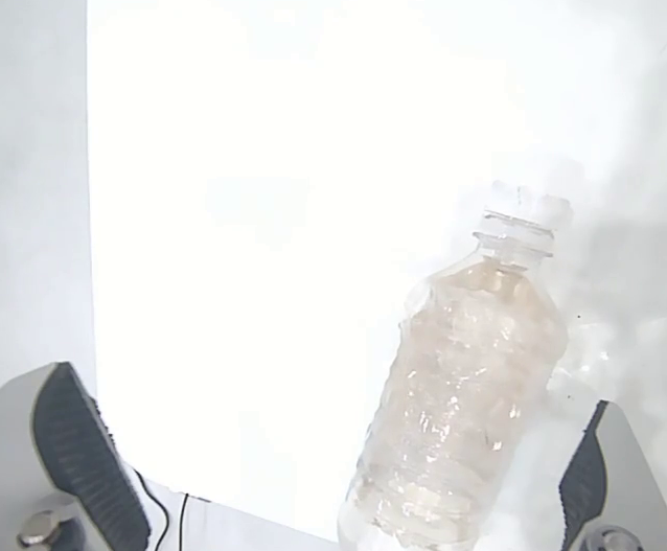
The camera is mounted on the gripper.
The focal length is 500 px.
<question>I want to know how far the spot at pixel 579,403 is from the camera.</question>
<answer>23 cm</answer>
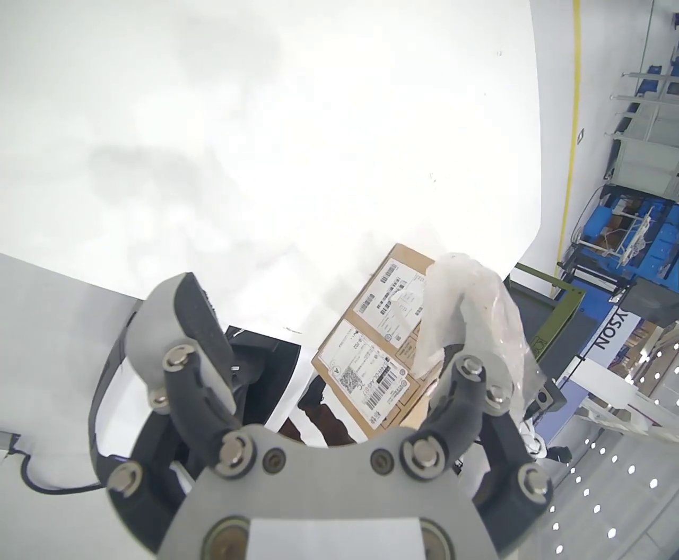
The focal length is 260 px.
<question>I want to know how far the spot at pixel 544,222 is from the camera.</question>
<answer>270 cm</answer>
